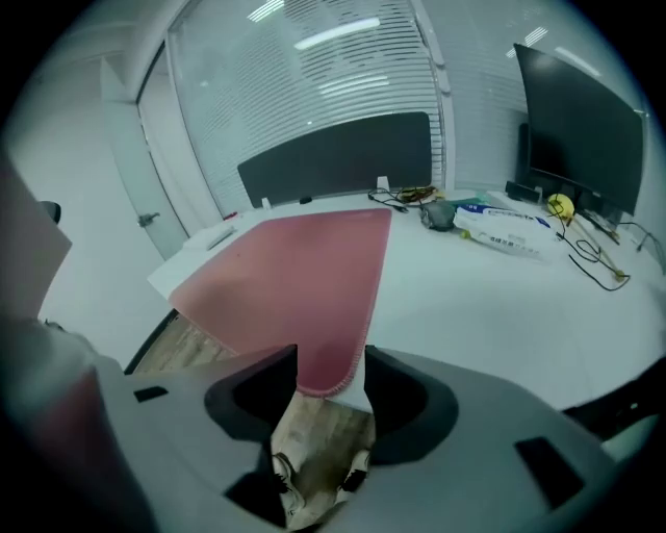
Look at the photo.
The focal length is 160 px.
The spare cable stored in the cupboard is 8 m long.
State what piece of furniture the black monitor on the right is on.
A white desk
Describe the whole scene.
A white desk stands in an office with glass walls and blinds, and a pink mat lies partly over its front edge. Cables, a white package and other small items are gathered toward the back and right of the desk, near a black monitor. A gripper with dark fingers is in the foreground, and a wood-look floor and a pair of shoes show below it.
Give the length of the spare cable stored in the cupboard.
The spare cable is 8 m long.
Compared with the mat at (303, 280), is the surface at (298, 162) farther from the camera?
Yes.
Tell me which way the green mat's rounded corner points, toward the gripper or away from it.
The mat is pink, not green, and its rounded corner in clear view points toward the gripper.
